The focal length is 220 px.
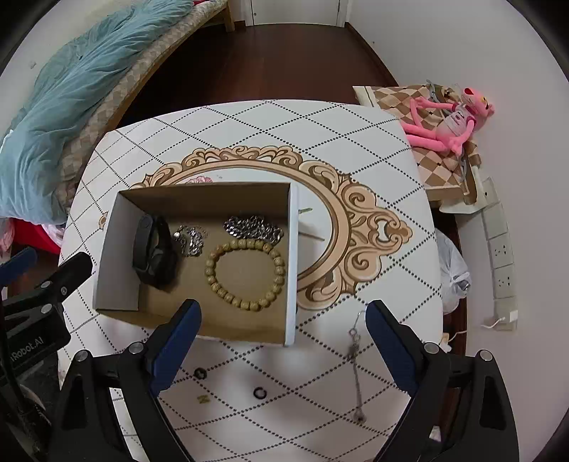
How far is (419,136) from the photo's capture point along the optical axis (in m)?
0.54

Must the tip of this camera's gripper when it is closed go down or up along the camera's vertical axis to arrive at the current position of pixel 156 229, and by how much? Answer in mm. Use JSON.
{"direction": "up", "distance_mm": 48}

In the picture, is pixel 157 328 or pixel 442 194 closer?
pixel 157 328

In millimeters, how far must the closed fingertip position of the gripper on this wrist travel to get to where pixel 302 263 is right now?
92

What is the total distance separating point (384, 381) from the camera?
0.18 metres

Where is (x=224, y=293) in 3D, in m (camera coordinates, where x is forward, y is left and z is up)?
(0.206, 0.057, -0.051)

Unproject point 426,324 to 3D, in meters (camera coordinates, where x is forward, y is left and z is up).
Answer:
(0.193, -0.161, -0.093)

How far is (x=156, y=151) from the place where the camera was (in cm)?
26.9

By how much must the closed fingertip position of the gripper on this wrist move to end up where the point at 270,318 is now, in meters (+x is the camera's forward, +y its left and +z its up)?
(0.072, 0.013, -0.037)

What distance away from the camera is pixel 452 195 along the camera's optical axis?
1.591 ft

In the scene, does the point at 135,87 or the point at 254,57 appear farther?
the point at 254,57

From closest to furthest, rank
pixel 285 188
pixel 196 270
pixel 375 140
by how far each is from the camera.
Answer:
1. pixel 285 188
2. pixel 196 270
3. pixel 375 140

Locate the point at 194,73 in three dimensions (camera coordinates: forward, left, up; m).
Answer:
(1.020, 0.572, 1.092)

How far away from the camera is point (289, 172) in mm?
249

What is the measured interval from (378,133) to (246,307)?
286 millimetres

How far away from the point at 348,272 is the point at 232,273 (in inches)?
4.61

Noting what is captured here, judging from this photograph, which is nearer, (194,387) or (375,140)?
(194,387)

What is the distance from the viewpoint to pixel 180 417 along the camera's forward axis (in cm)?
16.9

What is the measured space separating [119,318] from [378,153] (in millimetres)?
343

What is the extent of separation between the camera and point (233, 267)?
216mm

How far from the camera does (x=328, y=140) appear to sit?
0.26 m

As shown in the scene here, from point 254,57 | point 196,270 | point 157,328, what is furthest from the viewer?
point 254,57

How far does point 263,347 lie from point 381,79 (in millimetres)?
1479

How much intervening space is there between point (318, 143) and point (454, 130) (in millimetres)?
523

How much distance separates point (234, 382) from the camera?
0.18 meters

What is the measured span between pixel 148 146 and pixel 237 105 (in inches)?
6.05

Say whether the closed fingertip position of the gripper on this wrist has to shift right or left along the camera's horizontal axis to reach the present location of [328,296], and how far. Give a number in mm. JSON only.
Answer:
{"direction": "right", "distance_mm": 44}
